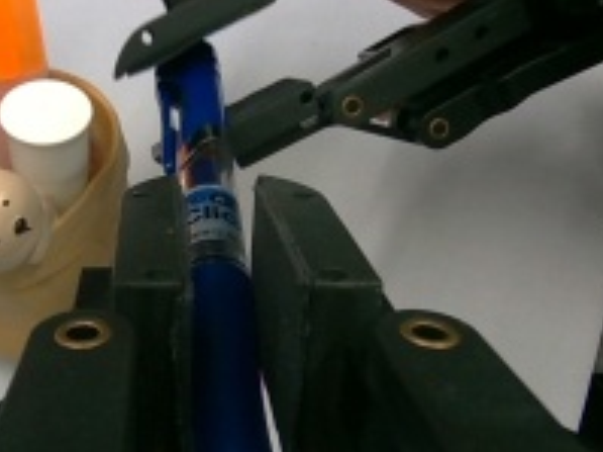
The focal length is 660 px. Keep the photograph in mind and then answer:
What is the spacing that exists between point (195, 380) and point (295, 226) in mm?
25

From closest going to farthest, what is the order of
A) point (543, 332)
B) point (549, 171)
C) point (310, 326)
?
point (310, 326)
point (543, 332)
point (549, 171)

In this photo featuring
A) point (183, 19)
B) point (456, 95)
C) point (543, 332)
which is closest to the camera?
point (183, 19)

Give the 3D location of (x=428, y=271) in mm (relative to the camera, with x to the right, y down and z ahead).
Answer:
(50, 19, 285)

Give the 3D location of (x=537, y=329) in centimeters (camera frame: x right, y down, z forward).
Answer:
(9.0, 4.1, 27.8)

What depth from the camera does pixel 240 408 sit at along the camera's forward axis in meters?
0.085

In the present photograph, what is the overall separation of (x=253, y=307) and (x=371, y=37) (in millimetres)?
278

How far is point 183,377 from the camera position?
0.265 ft

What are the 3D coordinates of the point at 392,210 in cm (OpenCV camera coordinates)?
(3.7, -0.6, 29.8)

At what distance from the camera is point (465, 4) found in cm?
17.3

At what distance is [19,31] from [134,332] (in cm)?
14.8

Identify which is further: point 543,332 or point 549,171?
point 549,171

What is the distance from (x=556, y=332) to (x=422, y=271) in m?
0.055

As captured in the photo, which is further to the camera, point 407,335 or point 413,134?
point 413,134

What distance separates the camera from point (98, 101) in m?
0.213

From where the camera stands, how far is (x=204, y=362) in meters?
0.089

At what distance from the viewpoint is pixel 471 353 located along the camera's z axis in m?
0.074

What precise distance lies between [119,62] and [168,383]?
0.095 meters

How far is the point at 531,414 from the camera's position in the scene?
2.56 inches

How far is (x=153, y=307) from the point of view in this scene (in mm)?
75

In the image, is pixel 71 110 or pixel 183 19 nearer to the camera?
pixel 183 19

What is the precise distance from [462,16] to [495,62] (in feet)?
0.049

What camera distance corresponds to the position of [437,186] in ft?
1.010
